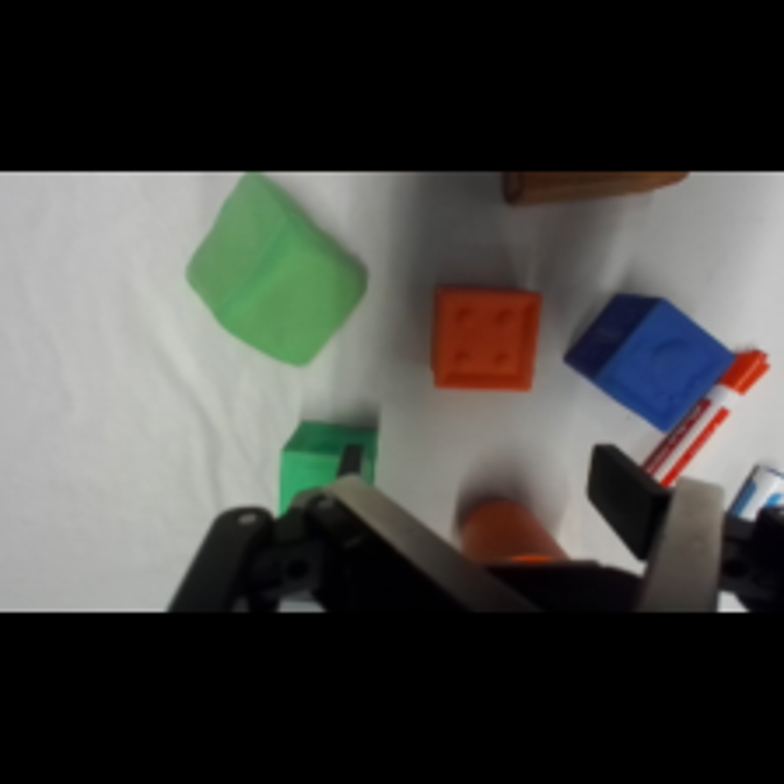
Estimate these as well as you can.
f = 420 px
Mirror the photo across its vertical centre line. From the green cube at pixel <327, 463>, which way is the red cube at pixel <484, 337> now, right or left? left
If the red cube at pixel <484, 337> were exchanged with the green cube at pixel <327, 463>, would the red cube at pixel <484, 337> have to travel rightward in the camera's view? no
